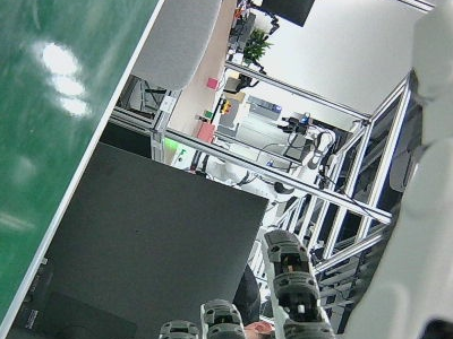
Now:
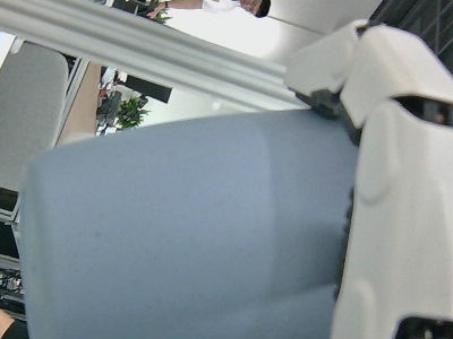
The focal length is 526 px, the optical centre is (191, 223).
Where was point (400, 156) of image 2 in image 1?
moved
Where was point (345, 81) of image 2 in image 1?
moved
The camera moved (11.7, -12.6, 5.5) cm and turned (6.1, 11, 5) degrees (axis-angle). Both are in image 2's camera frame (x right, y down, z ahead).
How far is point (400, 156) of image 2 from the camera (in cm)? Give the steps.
Same point in image 1: it moved, so can't triangulate
Depth by eye ≈ 9.3 cm
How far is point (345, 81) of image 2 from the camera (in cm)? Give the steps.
Same point in image 1: it moved, so can't triangulate
Depth by eye ≈ 11.5 cm
